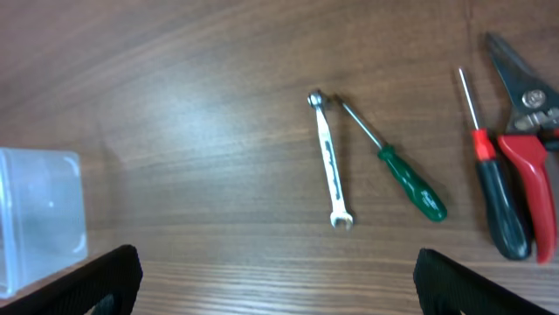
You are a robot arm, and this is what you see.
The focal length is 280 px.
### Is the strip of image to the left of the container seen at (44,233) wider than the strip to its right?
No

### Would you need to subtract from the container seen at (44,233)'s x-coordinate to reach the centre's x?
No

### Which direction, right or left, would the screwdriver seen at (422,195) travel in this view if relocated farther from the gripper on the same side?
Right

